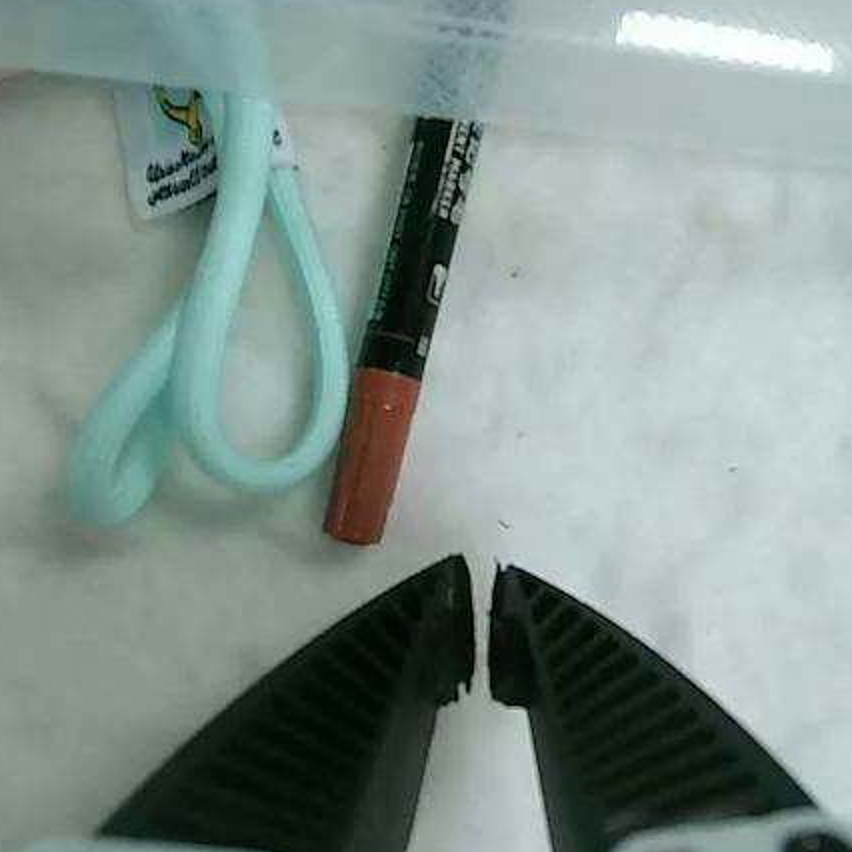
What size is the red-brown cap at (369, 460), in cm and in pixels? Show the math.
Actual size: about 2.9 cm
Endpoints: (349, 543), (391, 372)
Apparent size = sqrt((391 - 349)^2 + (543 - 372)^2) = 176 px
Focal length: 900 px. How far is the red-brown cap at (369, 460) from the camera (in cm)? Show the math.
Depth = focal length * actual size / apparent size = 900 * 2.9 / 176 = 14.8 cm
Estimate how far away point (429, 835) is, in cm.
15.7
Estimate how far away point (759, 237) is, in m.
0.173
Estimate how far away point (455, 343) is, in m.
0.163
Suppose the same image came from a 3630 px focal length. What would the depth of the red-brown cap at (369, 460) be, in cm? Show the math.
Depth = focal length * actual size / apparent size = 3630 * 2.9 / 176 = 59.8 cm
